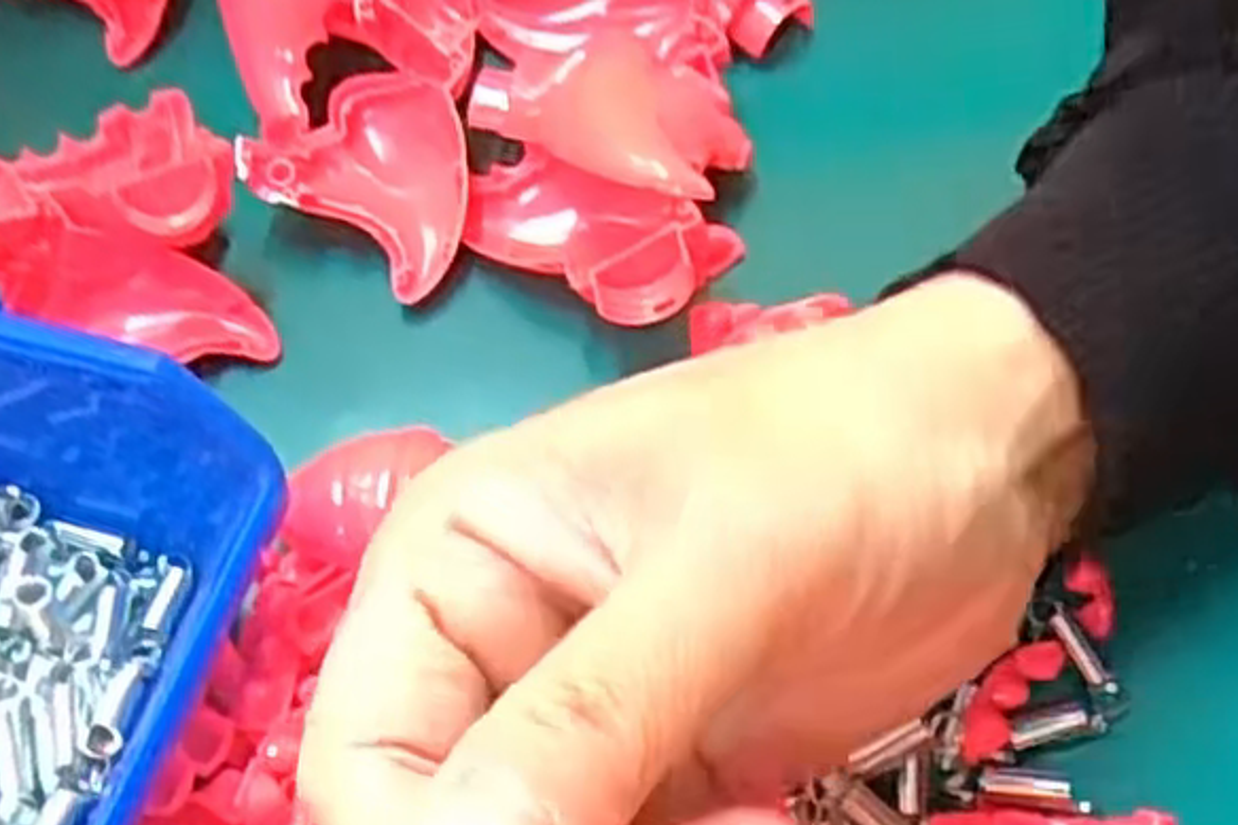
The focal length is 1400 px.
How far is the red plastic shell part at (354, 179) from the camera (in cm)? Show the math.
Edges: (237, 139), (437, 287)
Real span: about 6.1 cm
Span in the image = sqrt((437 - 237)^2 + (287 - 139)^2) = 249 px
Depth = focal length * real span / span in the image = 1400 * 6.1 / 249 = 34.3 cm
